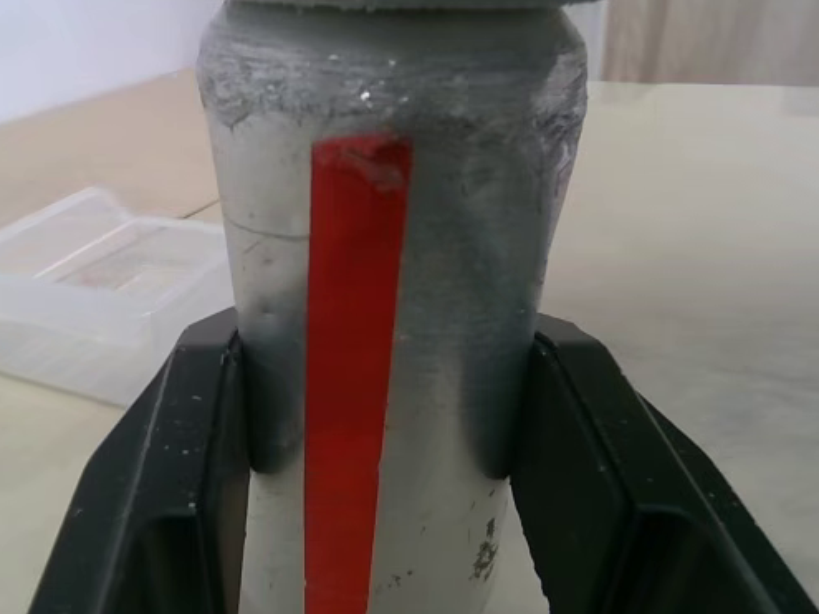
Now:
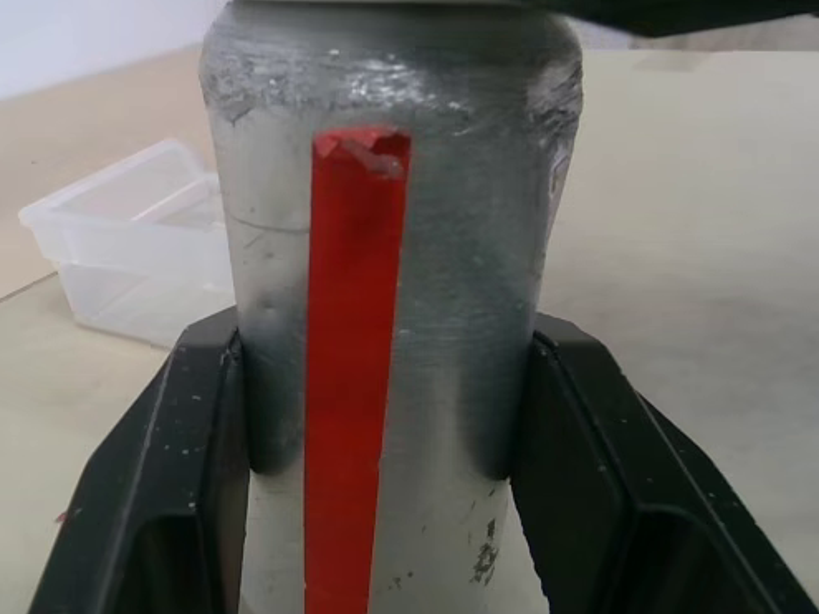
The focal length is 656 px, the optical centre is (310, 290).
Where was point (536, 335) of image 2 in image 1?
on the gripper
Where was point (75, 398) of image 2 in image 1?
out of view
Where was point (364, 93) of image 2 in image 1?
moved
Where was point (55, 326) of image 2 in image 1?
out of view
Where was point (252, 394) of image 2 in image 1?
on the gripper
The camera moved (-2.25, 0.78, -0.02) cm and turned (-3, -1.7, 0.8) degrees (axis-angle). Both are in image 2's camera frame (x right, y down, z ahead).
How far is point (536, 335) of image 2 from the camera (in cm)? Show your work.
In image 1: it moves with the camera, so can't triangulate
Depth by eye ≈ 8.3 cm
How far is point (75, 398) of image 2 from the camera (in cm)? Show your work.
In image 1: out of view, so can't triangulate
Depth by eye ≈ 20.7 cm
